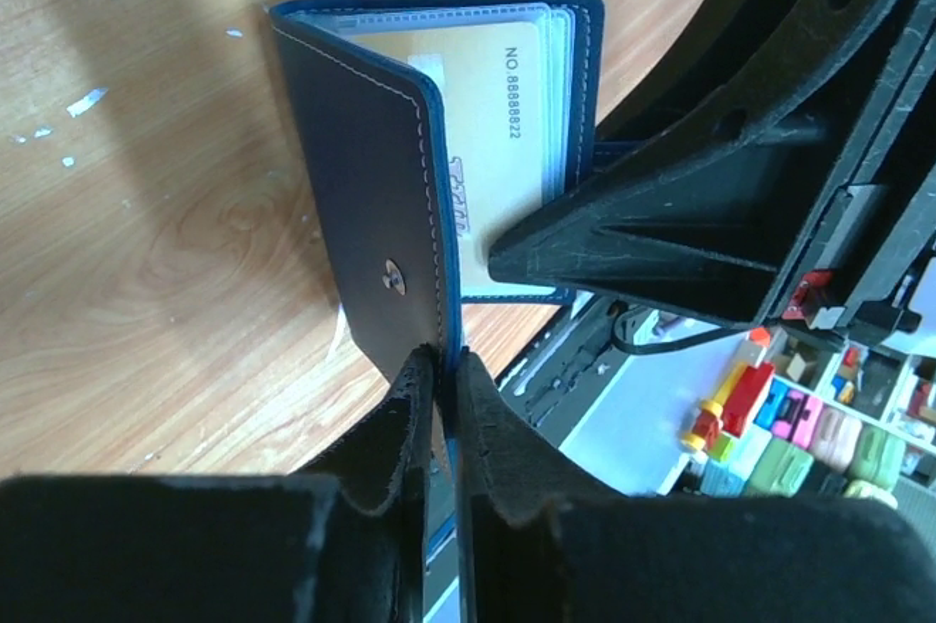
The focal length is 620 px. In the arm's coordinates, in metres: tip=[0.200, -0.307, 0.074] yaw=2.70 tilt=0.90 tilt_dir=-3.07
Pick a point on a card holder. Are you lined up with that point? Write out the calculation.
Card holder: at (367, 105)
Spot straight below the gripper: (285, 273)
Error right in the picture: about -0.005 m (as if seen from straight overhead; perspective puts the point's pixel right of the landing spot)
Error up in the picture: about 0.058 m
Picture right, in the arm's axes = (cos(yaw), sin(yaw)) = (cos(2.70), sin(2.70)) = (-0.904, 0.427)
Picture up, in the arm's axes = (-sin(yaw), cos(yaw)) = (-0.427, -0.904)
Move = error right * picture right + error up * picture up = -0.005 * (-0.904, 0.427) + 0.058 * (-0.427, -0.904) = (-0.020, -0.055) m
New position = tip + move = (0.200, -0.307) + (-0.020, -0.055) = (0.180, -0.362) m
Distance to move = sqrt((-0.020)^2 + (-0.055)^2) = 0.059 m
Lined up (within 0.02 m)? 0.059 >= 0.02, so no
